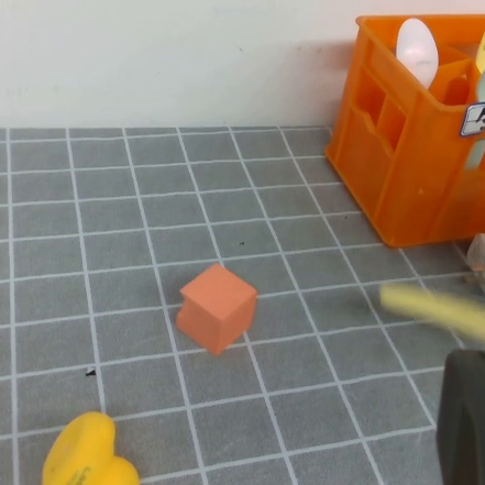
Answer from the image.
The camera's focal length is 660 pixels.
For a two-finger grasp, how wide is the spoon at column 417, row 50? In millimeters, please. 29 mm
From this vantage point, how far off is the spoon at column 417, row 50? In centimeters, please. 51.2 cm
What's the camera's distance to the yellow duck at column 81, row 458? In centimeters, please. 33.9 cm
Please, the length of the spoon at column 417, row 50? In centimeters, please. 4.2 cm
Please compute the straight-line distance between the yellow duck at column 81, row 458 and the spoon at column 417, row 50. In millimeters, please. 376 mm
